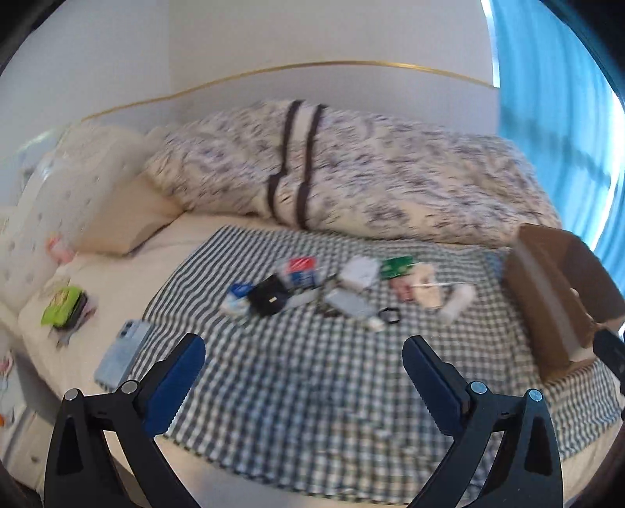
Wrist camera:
[request] As a diptych made by cutting this image in two, which panel shows the light blue phone, right or left?
[reply] left
[request] If you index the photo as a matrix with rows counted from the top, does the green card at (397,266) sit in a later row than the light blue phone?
[reply] no
[request] Along the camera's left-right direction, which way would the light blue phone have to move to get farther from the white roll: left or right?
[reply] left
[request] In which direction, leftward or rightward from the camera, would a sideways sweep of the black pouch bring it into contact with the green card at (397,266)?
[reply] rightward
[request] If a robot that mixes up left and right were told to grab the one on the left in this view, which of the black pouch or the white roll would it grab?
[reply] the white roll
